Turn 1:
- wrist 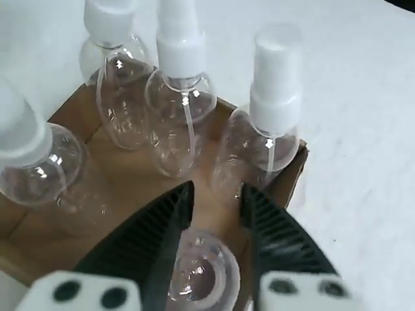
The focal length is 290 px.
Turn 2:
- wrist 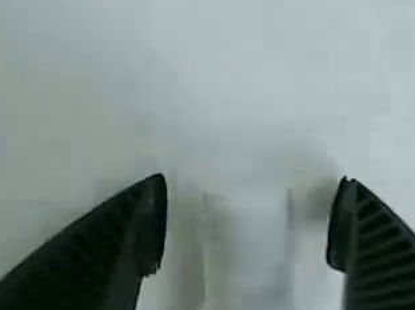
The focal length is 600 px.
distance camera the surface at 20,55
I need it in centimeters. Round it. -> 13 centimeters
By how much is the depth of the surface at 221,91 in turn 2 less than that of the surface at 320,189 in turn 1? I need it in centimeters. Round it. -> 12 centimeters
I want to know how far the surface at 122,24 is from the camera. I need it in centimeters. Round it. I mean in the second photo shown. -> 13 centimeters
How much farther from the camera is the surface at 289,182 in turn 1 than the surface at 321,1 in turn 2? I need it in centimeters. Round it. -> 9 centimeters
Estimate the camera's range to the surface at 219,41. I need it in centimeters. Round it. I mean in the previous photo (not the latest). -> 34 centimeters
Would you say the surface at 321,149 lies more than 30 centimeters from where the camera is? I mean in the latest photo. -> no
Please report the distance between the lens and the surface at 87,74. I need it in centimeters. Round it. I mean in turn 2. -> 13 centimeters
